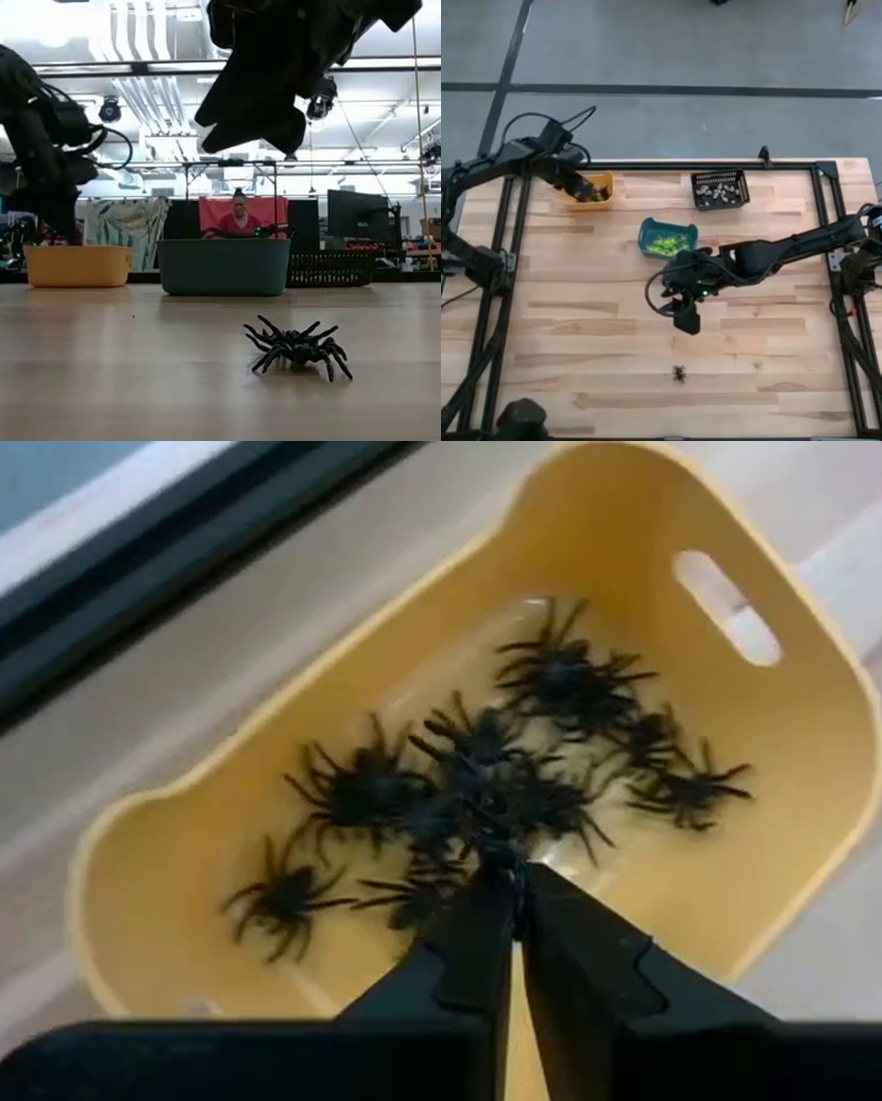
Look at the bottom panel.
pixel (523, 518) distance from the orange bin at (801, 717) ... 8 cm
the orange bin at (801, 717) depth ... 14 cm
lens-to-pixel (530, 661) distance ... 17 cm
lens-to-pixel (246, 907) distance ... 16 cm
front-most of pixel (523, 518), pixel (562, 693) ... pixel (523, 518)
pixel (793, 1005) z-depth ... 19 cm
